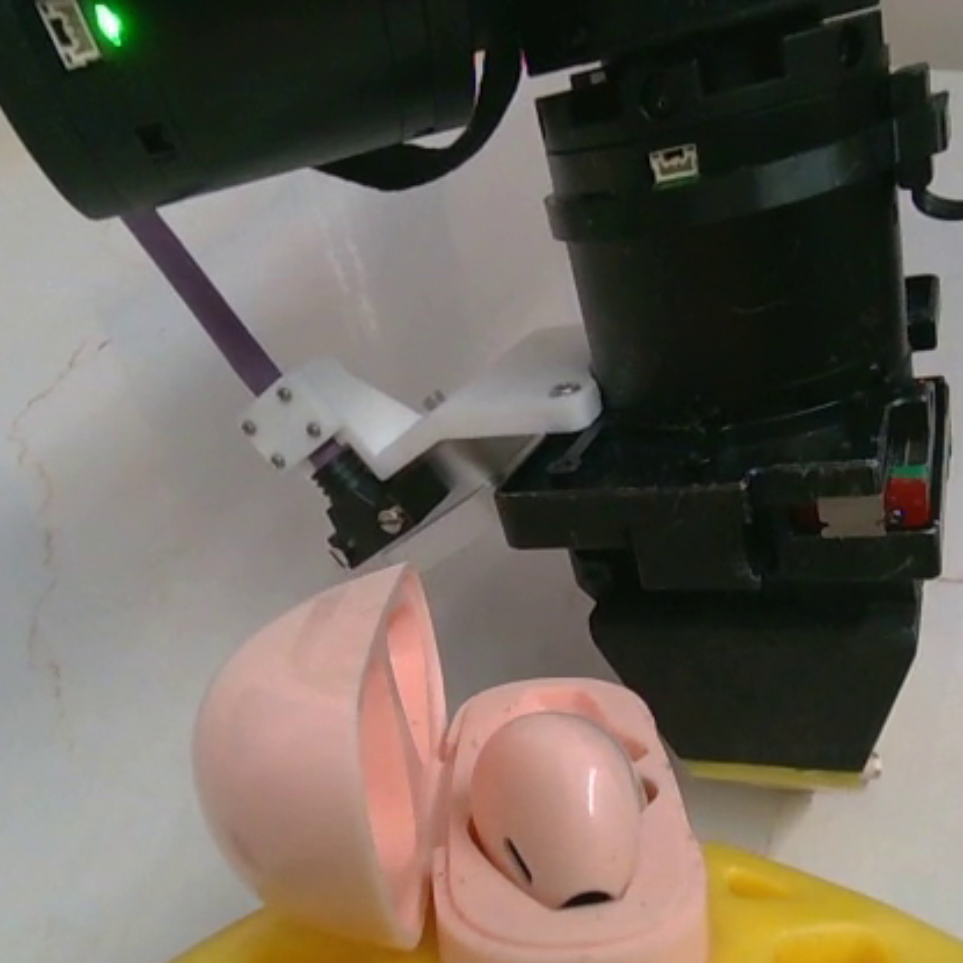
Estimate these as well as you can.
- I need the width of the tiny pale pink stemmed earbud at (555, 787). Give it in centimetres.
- It measures about 1.3 centimetres.
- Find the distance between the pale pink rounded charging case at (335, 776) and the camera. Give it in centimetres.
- Roughly 6.1 centimetres from the viewpoint.
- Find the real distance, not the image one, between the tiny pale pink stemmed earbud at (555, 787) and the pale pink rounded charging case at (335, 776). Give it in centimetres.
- That's roughly 1.6 centimetres.
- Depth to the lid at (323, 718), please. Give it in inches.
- 2.5 inches from the camera.
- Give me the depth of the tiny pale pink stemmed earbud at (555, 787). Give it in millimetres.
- It's roughly 66 millimetres from the lens.
